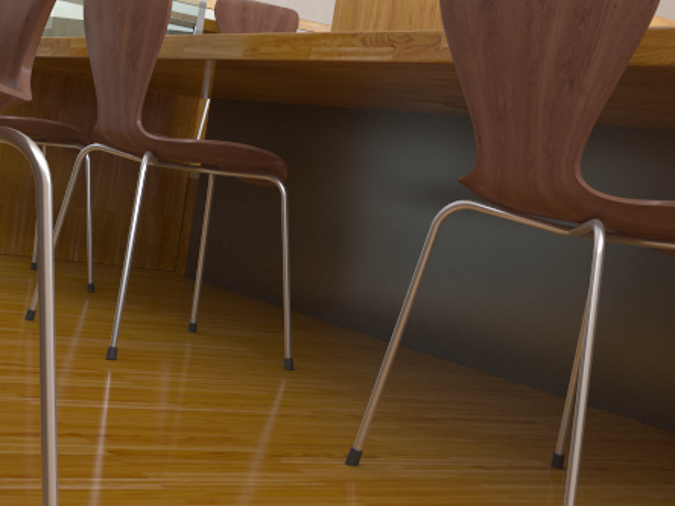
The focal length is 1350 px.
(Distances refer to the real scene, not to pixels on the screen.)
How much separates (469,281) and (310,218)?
2.33ft

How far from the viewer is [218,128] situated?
13.4ft

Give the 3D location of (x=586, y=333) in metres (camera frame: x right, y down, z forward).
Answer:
(0.27, 0.09, 1.45)

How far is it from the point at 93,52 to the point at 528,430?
1.09 m

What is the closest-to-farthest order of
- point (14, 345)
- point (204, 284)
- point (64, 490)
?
point (64, 490) < point (14, 345) < point (204, 284)

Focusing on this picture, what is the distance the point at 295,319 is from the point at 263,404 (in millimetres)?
1315

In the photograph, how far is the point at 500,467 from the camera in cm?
190

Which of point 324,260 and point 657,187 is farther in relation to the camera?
point 324,260

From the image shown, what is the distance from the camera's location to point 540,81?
1549 millimetres

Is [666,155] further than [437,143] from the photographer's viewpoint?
No

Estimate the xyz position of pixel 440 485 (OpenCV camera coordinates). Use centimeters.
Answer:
(13, 30, 172)

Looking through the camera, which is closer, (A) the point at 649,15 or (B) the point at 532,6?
(A) the point at 649,15

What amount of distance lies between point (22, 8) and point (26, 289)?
219cm

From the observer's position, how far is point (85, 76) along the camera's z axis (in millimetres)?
4007

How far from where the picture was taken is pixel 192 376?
90.2 inches

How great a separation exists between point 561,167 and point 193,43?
4.18ft

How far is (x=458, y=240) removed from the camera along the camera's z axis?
10.0ft

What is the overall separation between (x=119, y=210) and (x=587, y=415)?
207 centimetres

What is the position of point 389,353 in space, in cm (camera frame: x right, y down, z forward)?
(7, 13, 174)

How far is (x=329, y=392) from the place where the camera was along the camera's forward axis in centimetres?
233

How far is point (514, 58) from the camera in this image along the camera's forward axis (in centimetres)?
158

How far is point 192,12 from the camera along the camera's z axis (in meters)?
4.41

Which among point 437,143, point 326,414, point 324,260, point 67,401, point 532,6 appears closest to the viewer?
point 532,6
